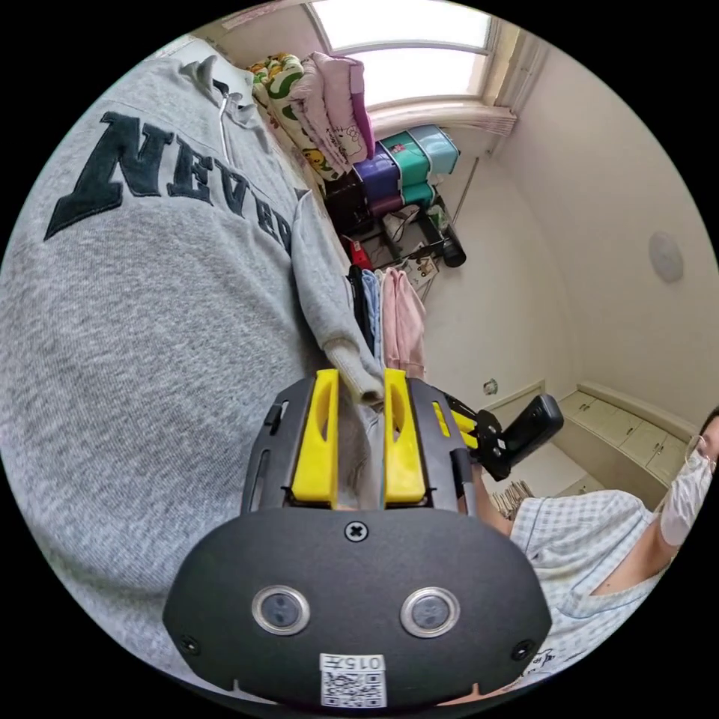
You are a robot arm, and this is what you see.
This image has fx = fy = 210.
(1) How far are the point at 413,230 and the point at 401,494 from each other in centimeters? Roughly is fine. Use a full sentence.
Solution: The distance of the point at 413,230 from the point at 401,494 is about 322 cm.
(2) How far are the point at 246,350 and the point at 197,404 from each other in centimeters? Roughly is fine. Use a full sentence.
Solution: The distance of the point at 246,350 from the point at 197,404 is about 7 cm.
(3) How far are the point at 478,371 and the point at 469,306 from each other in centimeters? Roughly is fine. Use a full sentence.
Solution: The distance of the point at 478,371 from the point at 469,306 is about 100 cm.
